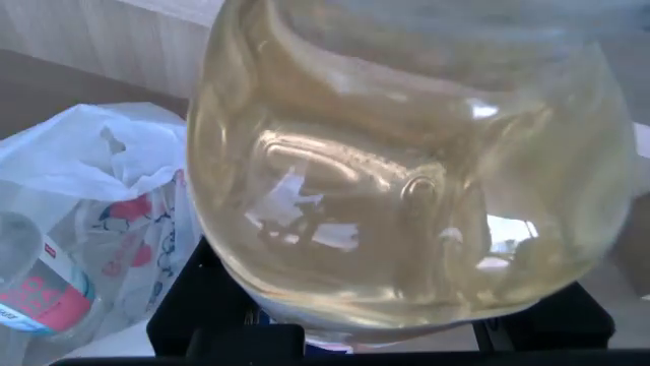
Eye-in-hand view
The spot at (190, 233) lies at roughly 13.7 inches from the camera.
The spot at (94, 212) lies at roughly 14.4 inches from the camera.
The spot at (72, 298) lies at roughly 10.1 inches from the camera.
